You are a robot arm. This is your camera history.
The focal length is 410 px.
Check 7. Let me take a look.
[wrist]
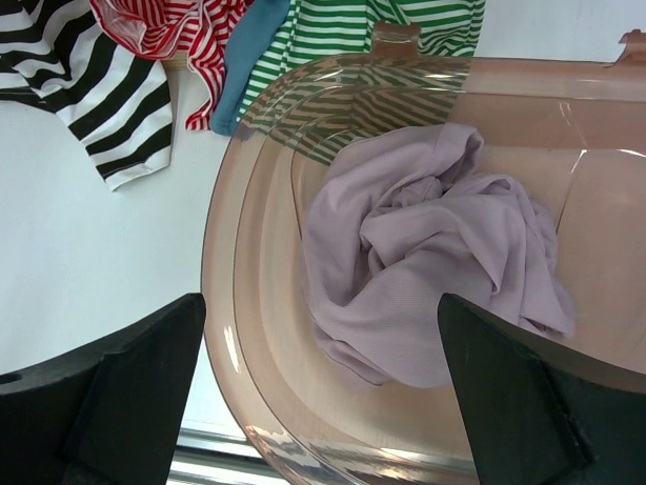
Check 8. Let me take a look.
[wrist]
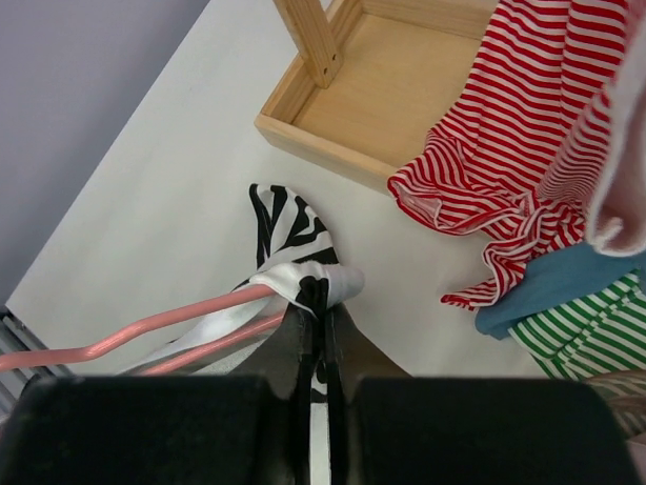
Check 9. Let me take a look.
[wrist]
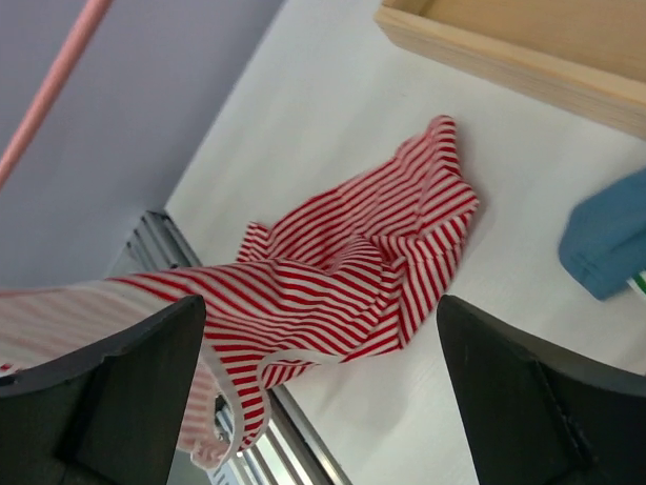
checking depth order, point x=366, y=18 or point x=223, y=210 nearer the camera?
point x=366, y=18

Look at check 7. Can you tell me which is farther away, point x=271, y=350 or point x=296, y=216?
point x=296, y=216

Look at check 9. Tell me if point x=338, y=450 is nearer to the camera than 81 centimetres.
yep

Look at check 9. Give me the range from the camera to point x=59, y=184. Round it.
65 centimetres

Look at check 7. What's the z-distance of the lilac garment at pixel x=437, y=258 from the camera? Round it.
32 centimetres

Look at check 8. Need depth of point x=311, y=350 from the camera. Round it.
10 centimetres

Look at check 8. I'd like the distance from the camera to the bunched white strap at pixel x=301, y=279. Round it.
13 centimetres

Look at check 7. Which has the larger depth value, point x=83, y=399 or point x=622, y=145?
point x=622, y=145

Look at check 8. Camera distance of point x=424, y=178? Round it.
37 centimetres

